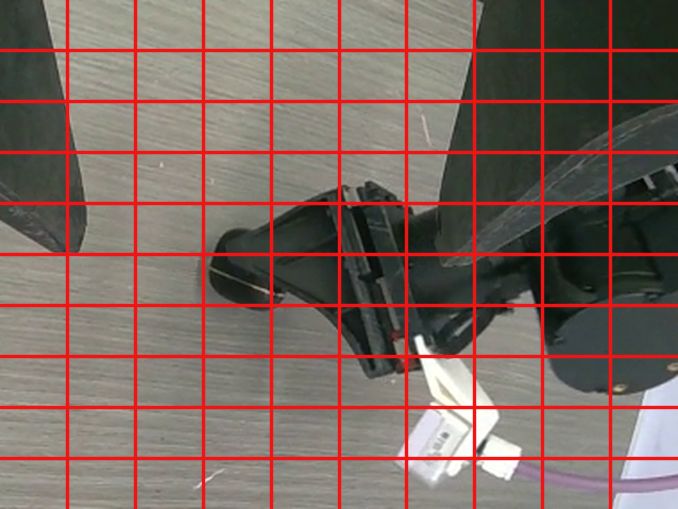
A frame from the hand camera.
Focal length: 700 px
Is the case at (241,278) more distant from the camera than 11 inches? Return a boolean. True
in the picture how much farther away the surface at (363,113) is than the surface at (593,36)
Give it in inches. Estimated 15.9 inches.
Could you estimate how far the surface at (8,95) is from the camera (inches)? Around 4.0 inches.
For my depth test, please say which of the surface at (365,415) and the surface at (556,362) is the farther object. Probably the surface at (365,415).
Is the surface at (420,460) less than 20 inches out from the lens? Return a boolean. True
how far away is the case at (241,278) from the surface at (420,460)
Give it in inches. My estimate is 6.0 inches.
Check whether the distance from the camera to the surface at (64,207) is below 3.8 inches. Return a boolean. False
